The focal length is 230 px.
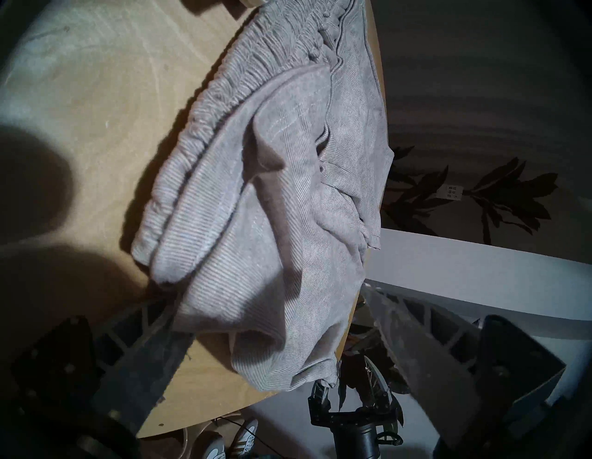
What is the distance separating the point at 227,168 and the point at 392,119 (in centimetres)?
125.4

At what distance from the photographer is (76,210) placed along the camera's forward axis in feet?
0.21

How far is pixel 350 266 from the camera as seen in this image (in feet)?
1.26

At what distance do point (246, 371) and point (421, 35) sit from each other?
3.537 feet

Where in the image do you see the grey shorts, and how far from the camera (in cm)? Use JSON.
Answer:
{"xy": [272, 192], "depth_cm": 12.0}

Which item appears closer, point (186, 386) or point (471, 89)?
point (186, 386)

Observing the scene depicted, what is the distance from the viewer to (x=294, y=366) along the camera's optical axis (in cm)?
20.0

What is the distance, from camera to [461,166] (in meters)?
1.21

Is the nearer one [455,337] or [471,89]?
[455,337]

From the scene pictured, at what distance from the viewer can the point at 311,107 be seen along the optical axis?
0.14m

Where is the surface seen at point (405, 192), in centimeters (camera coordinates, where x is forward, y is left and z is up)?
(118.1, -62.0, 19.5)

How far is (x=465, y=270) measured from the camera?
2.249ft

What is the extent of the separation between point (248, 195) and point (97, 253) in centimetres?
6.8

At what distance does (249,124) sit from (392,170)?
4.110 feet

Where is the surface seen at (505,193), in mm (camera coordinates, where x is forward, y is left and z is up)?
(938, -1053, 170)

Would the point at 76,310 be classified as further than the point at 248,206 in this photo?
No

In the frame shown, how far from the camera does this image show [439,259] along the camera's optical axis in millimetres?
734

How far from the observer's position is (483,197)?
3.294 ft
